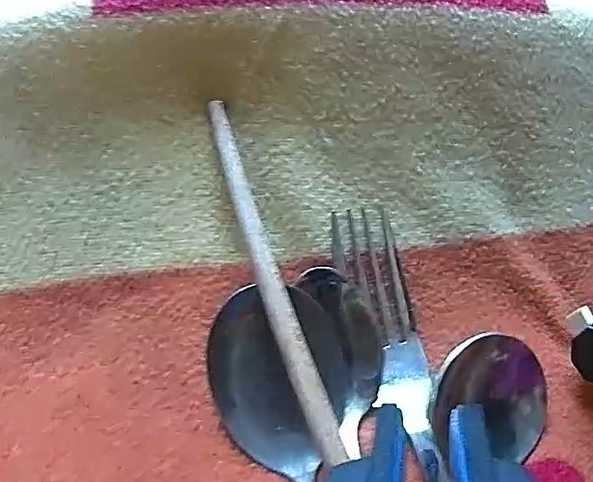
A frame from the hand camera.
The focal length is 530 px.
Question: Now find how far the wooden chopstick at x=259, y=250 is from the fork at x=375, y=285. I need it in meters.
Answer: 0.037m

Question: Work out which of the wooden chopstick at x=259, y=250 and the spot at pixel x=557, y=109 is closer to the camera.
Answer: The wooden chopstick at x=259, y=250

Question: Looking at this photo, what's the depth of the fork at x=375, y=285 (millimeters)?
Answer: 158mm

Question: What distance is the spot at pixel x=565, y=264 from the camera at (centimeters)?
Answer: 16.8cm

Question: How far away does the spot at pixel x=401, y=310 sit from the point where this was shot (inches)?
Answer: 6.2in

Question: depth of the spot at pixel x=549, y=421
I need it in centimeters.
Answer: 14.2cm

